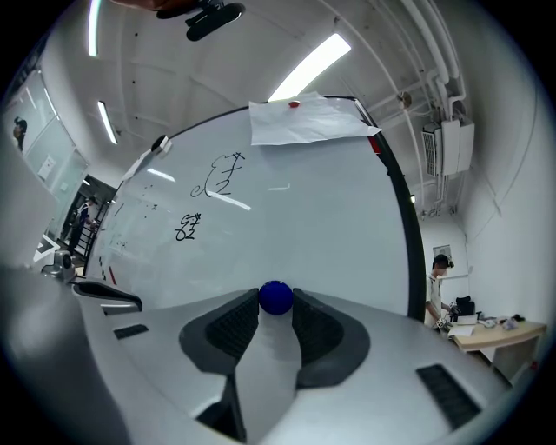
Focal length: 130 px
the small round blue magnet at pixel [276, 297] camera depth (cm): 11
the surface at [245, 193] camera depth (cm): 17
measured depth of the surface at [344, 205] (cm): 13
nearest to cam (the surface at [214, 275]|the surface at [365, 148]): surface at [214, 275]
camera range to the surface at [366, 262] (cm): 10
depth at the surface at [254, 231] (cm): 14
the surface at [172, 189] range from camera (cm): 23
